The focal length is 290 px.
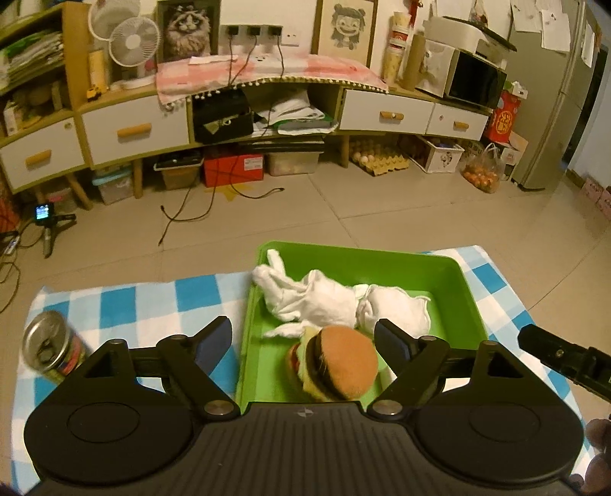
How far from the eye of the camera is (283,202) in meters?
0.995

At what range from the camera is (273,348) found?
292 mm

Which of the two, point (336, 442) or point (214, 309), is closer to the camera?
point (336, 442)

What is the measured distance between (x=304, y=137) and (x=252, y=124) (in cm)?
21.5

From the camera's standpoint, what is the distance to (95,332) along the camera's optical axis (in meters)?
0.270

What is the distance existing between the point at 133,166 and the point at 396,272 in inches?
37.37

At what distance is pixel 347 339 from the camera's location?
0.232m

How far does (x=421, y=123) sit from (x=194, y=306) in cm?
122.3

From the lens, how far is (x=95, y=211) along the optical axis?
0.867 meters

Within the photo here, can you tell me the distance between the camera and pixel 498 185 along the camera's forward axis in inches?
55.23

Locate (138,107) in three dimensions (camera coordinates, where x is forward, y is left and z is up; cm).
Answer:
(68.5, 51.8, 46.8)

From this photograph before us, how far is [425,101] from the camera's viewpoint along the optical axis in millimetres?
1027

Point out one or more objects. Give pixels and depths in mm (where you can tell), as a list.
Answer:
- opened can (52, 345)
- blue-and-white checked cloth (126, 305): 302 mm
- plush hamburger (338, 363): 215 mm
- green tray (464, 282): 305 mm

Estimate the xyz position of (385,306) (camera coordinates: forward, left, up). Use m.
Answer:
(0.282, -0.083, -0.050)

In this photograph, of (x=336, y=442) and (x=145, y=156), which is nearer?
(x=336, y=442)

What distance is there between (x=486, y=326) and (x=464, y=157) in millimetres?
1415

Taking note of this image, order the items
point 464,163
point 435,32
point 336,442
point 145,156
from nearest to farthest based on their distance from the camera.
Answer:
1. point 336,442
2. point 145,156
3. point 435,32
4. point 464,163

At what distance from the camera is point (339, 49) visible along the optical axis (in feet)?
3.297
